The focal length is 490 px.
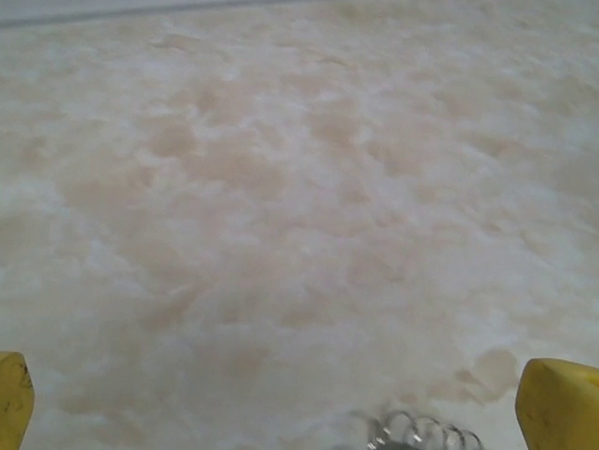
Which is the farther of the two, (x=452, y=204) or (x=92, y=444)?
(x=452, y=204)

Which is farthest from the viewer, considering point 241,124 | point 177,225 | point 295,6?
point 295,6

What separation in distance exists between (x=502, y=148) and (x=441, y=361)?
19.9cm

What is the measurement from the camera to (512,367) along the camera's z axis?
11.48 inches

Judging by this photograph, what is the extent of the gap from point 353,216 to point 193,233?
11.3cm

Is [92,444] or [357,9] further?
[357,9]

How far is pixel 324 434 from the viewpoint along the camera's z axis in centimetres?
26.1

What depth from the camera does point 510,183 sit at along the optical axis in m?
0.38

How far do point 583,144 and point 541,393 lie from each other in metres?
0.39

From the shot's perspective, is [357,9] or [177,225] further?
[357,9]

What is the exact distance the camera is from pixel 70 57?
1.460ft

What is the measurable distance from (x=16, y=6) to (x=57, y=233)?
1.037 ft

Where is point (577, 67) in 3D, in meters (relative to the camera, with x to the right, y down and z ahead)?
(0.271, -0.154, 0.483)

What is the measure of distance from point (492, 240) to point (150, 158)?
25.8 centimetres

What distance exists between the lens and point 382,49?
19.00 inches

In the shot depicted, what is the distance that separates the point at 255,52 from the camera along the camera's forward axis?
0.47 meters

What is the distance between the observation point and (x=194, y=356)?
0.921 feet

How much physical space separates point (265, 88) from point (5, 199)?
22.9cm

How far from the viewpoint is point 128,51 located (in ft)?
1.49

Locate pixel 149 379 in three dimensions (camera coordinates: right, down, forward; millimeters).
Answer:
(-83, 86, 271)

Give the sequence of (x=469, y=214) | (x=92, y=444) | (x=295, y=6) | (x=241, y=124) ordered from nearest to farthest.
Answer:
(x=92, y=444)
(x=469, y=214)
(x=241, y=124)
(x=295, y=6)

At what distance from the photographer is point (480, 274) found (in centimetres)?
32.9

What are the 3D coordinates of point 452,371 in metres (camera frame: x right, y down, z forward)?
(0.087, 0.083, 0.287)
